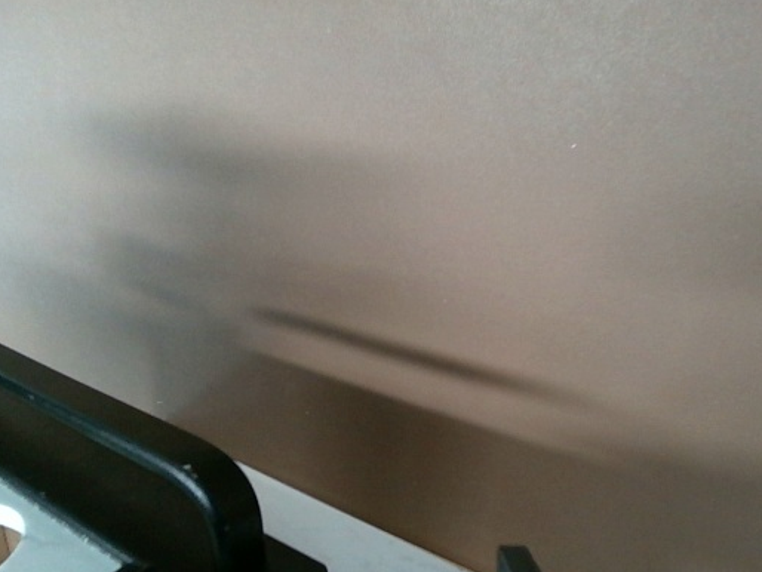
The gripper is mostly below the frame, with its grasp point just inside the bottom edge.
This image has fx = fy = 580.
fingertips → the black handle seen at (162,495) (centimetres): 6
